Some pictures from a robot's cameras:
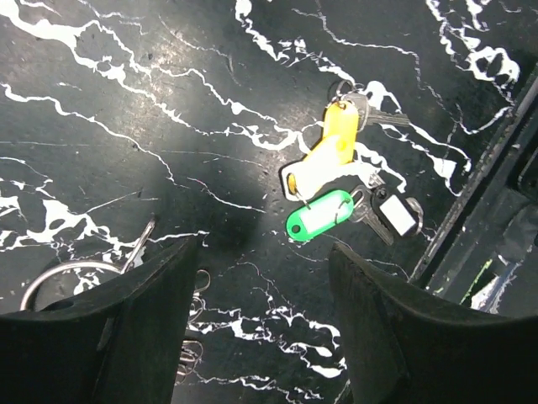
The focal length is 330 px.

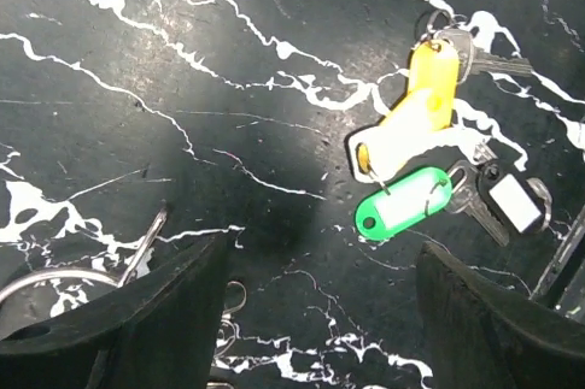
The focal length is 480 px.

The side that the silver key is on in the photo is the right.
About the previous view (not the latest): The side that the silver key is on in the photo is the right.
